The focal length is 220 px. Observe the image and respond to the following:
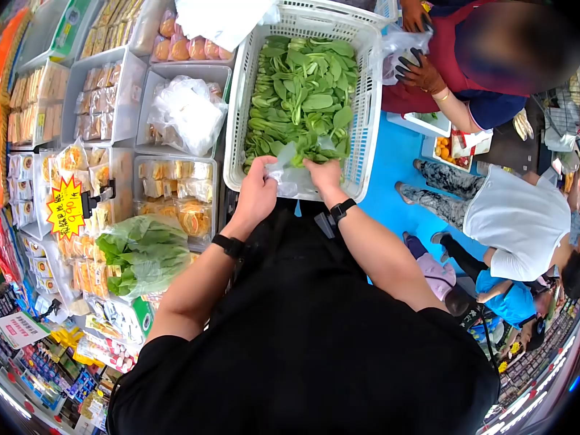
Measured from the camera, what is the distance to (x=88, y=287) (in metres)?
0.557

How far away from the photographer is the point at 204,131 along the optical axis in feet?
1.872

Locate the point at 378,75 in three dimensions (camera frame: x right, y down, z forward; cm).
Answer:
(27.1, -41.9, 52.8)

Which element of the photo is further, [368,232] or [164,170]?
[164,170]

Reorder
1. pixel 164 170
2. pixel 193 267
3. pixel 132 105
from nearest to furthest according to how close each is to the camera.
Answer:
pixel 193 267
pixel 132 105
pixel 164 170

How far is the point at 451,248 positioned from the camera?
1744 mm

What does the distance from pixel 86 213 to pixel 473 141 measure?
212.9 centimetres

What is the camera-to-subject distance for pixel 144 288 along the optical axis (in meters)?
0.541

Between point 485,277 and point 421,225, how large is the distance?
2.505ft

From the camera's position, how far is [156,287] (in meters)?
0.576

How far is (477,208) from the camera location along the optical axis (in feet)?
2.671

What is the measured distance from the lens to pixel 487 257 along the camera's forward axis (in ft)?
2.327

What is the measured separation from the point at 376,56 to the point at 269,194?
53.4 centimetres

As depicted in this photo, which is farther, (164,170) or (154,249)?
(164,170)

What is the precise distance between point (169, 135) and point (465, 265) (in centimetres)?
236.5

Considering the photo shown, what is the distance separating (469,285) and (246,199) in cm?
180.8

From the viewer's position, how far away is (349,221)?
488 millimetres

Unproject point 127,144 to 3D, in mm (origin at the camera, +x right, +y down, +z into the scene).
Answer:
(-527, -236, 555)

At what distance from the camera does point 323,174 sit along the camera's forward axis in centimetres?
55.2

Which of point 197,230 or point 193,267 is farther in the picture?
point 197,230

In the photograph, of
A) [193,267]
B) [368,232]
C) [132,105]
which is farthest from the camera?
[132,105]

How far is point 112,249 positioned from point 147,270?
12.0 centimetres

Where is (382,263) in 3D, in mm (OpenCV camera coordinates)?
(184, 91, 409)
